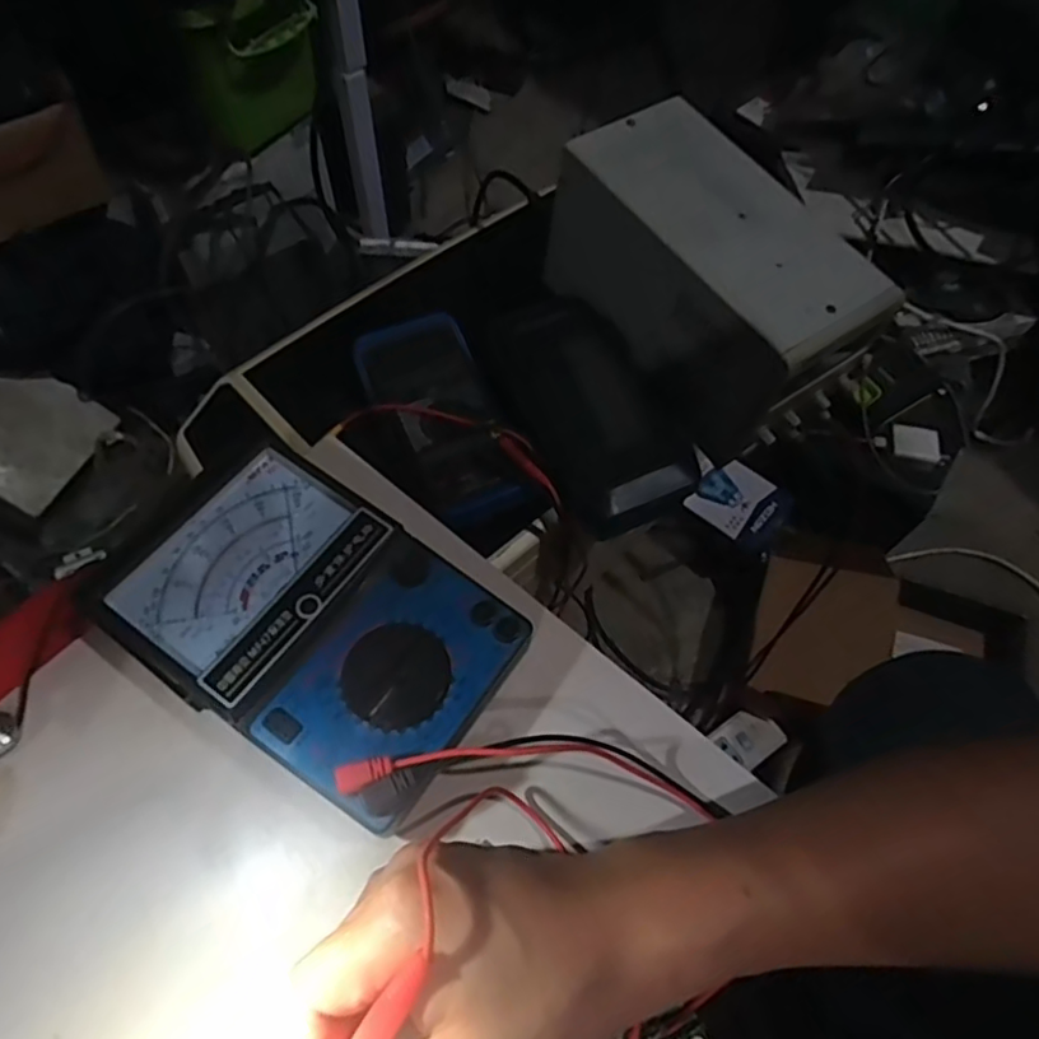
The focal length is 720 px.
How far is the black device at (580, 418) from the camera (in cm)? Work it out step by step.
Endpoints: (530, 304), (655, 518)
Physical size ≈ 20.5 cm
Size in pixels = sqrt((655 - 530)^2 + (518 - 304)^2) = 248 px
Distance = focal length * physical size / size in pixels = 720 * 20.5 / 248 = 59.5 cm
